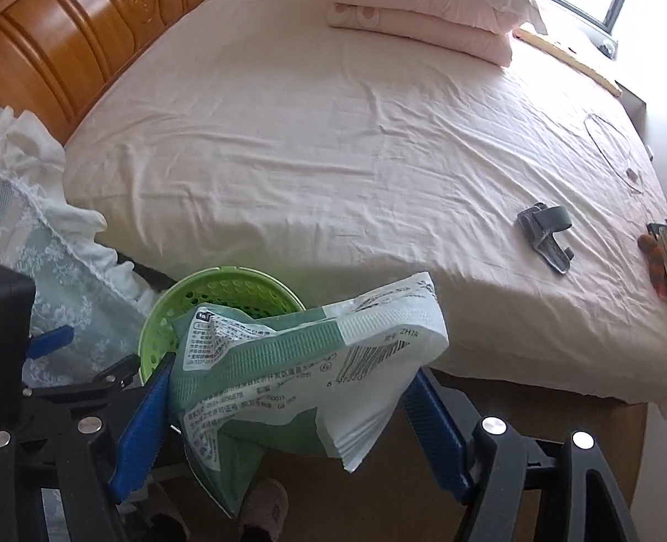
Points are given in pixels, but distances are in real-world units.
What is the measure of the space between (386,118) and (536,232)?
1.349 feet

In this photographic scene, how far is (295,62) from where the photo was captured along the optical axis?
816 mm

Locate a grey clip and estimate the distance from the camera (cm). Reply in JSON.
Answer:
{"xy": [546, 232], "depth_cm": 58.4}

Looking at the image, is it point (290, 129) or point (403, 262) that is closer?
point (403, 262)

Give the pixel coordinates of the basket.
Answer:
[203, 304]

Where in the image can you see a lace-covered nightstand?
[57,272]

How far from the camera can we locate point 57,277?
0.33 meters

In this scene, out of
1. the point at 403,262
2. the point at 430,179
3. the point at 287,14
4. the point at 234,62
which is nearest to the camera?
the point at 403,262

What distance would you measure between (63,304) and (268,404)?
1.392ft

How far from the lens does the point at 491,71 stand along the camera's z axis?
0.89 meters

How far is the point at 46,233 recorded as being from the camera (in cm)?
30.5

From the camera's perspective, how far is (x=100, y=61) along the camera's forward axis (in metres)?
0.67

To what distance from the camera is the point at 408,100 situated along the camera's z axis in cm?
76.4

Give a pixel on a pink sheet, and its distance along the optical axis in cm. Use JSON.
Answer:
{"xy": [319, 138], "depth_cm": 68.0}

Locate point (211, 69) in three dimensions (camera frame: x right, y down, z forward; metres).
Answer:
(-0.321, -0.563, 0.786)

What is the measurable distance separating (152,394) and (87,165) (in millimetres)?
796

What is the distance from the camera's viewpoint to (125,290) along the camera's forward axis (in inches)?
18.77

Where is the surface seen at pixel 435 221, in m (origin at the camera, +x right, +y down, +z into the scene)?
(0.187, -0.089, 0.599)

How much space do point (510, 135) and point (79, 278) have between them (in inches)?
37.96

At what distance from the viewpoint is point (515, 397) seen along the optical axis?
93.8cm

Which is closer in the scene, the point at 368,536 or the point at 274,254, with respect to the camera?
the point at 274,254
